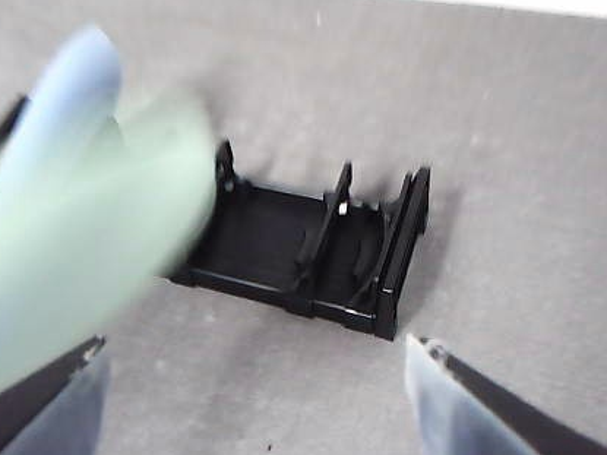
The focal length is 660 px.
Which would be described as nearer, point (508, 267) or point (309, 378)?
point (309, 378)

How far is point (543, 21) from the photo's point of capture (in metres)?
0.711

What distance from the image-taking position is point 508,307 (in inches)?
21.14

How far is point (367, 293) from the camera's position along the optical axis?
1.742 feet

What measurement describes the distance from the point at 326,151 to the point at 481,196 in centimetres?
15.3

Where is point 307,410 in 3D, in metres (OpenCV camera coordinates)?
(0.003, 0.140, 0.507)

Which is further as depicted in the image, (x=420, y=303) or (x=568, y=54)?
(x=568, y=54)

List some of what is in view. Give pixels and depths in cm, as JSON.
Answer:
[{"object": "blue plate", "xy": [70, 113], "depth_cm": 50.4}, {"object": "rack", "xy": [318, 245], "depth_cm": 51.9}]

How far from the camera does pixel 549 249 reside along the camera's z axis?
0.563 meters

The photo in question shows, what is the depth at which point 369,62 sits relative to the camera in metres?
0.712

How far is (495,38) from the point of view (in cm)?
70.6

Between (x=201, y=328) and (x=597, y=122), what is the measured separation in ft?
1.346

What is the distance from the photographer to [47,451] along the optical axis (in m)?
0.097

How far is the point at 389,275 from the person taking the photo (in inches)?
18.80

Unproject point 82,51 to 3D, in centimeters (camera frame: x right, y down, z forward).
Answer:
(-17.0, -13.6, 50.2)

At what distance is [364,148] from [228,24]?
0.253 meters

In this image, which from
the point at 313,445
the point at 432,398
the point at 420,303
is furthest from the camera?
the point at 420,303

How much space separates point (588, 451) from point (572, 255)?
49.9cm
